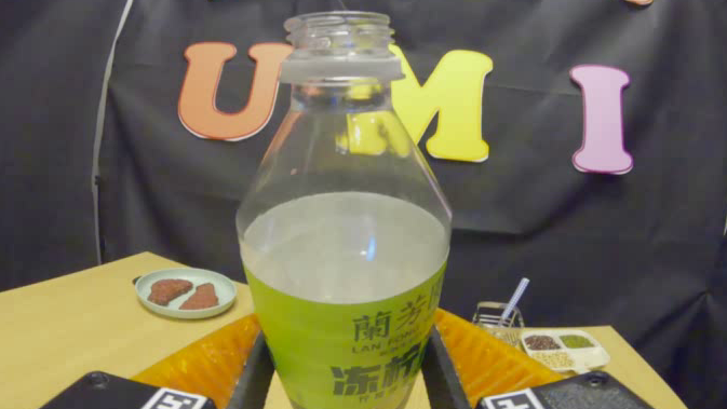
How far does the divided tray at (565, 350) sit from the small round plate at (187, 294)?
72.4cm or so.
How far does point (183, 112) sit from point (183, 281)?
49.8cm or so.
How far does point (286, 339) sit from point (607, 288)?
85.2cm or so.
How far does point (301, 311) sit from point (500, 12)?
87.4cm or so.
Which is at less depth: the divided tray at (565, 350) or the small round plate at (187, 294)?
The divided tray, by the look of it.
